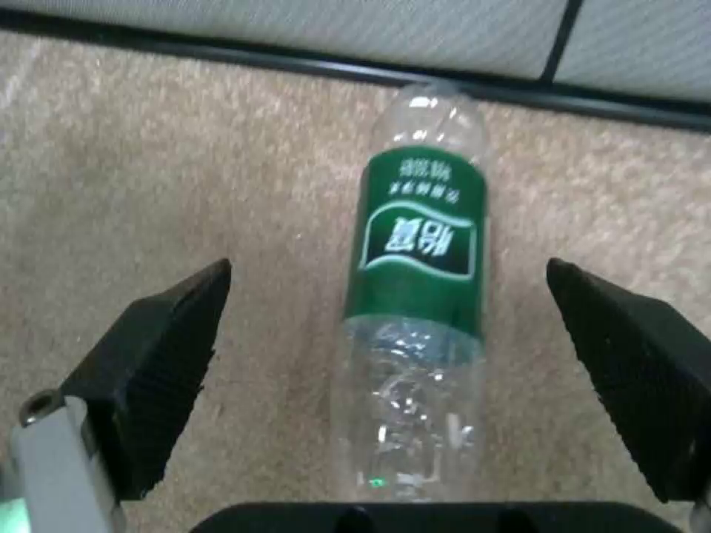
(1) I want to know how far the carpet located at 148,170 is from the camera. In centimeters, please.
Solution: About 22.1 cm.
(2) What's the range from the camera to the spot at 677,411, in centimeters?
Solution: Roughly 7.3 cm.
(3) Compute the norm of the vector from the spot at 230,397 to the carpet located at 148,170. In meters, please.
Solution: Around 0.123 m, point to point.
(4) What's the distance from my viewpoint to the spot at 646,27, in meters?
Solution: That's 0.160 m.
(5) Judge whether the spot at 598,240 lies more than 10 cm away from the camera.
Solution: Yes.
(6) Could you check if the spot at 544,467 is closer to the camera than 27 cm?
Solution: Yes.
